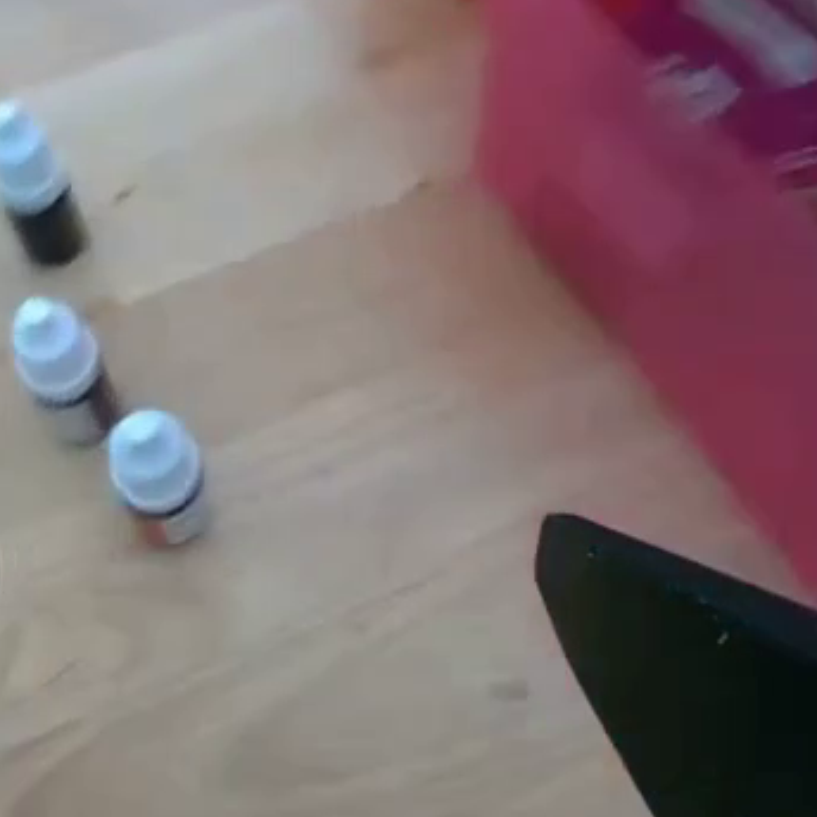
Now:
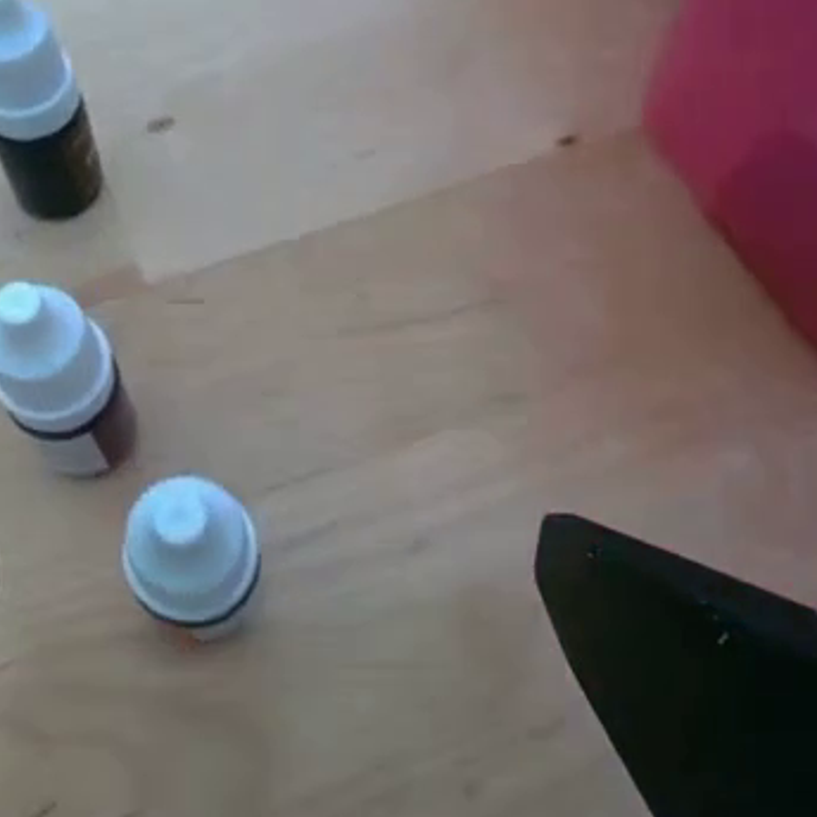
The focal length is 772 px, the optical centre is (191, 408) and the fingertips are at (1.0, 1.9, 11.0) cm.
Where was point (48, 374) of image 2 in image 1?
[56, 356]
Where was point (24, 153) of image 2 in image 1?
[28, 224]
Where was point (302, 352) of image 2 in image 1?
[235, 343]
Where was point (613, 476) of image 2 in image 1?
[461, 414]
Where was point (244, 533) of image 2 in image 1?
[186, 445]
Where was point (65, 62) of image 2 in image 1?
[55, 159]
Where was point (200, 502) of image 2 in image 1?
[155, 423]
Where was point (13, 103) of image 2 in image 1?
[21, 188]
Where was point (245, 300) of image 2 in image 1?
[193, 310]
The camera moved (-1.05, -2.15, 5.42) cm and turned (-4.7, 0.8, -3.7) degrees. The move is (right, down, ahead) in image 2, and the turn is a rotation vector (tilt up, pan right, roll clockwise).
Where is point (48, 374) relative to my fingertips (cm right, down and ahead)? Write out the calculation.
Match in image 1: (56, 356)
Lens distortion: small
Corrected for the turn = (56, 356) rotated by (4.7, -0.8, 3.7) degrees = (49, 283)
Shift in y = 283 - 374 = -91 px
Pixels from centre = 283 - 408 = -125 px
Depth = (focal length * move down - pixels from centre * move ahead) / shift = (772 * (-2.15) - (-125) * 5.42) / (-91) = (-1659.8 - (-677.5)) / (-91) = -982.3 / (-91) = 10.8 cm
Right of the camera = (x - centre x) * depth / focal length = (48 - 191) * 10.8 / 772 = -2.0 cm
Down from the camera = (y - centre y) * depth / focal length = (374 - 408) * 10.8 / 772 = -0.5 cm
Offset = (right, down, depth) - fingertips = (-2.0, -0.5, 10.8) - (1.0, 1.9, 11.0) = (-3.0, -2.4, -0.2) cm
Is that point where the fingertips would close? no
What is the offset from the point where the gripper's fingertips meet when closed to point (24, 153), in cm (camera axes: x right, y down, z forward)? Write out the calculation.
Match in image 1: (28, 224)
Lens distortion: small
Corrected for the turn = (28, 224) rotated by (4.7, -0.8, 3.7) degrees = (27, 144)
Shift in y = 144 - 153 = -9 px, too small to triangulate
Depth by eye ≈ 14.4 cm
Right of the camera = (x - centre x) * depth / focal length = (24 - 191) * 14.4 / 772 = -3.1 cm
Down from the camera = (y - centre y) * depth / focal length = (153 - 408) * 14.4 / 772 = -4.8 cm
Offset = (right, down, depth) - fingertips = (-3.1, -4.8, 14.4) - (1.0, 1.9, 11.0) = (-4.1, -6.7, 3.4) cm
Is that point where the fingertips would close? no
